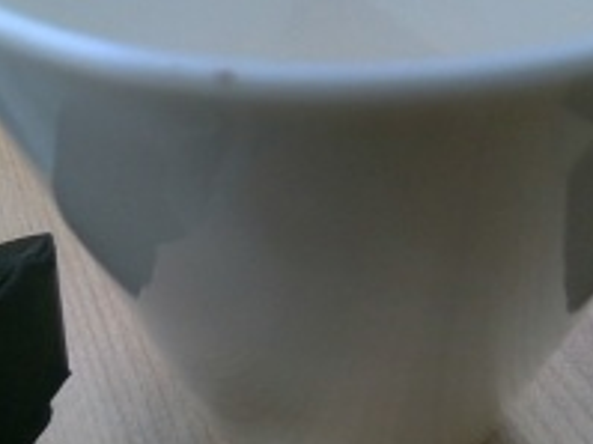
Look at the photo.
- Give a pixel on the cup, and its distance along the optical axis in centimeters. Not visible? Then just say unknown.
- (362, 287), 5.7 cm
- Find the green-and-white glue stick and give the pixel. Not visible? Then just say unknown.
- unknown
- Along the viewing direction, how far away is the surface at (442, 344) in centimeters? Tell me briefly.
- Somewhere near 6.7 cm.
